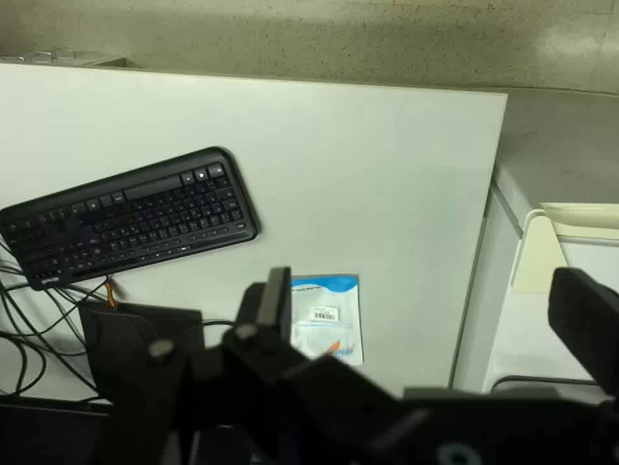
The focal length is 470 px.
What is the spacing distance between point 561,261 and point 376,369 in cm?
43.6

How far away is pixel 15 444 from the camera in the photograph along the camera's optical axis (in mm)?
792

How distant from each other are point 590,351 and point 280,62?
4.676 feet

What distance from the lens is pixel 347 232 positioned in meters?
0.791

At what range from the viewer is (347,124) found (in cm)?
71.0

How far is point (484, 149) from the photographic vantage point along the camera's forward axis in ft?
2.284

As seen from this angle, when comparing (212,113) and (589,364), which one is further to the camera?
(212,113)

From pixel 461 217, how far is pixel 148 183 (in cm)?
51.2

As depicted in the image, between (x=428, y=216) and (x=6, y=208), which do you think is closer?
(x=428, y=216)

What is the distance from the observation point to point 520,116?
1035 millimetres

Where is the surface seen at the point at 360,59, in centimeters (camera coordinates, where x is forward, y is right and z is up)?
(139.4, 15.0, 51.2)

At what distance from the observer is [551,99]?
1.214 m

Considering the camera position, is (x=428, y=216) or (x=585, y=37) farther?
(x=585, y=37)

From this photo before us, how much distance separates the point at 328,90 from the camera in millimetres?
692

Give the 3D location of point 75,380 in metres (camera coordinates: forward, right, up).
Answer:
(1.044, -0.501, -0.317)

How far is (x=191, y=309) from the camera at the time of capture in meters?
0.913

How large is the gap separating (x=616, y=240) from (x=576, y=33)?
953mm

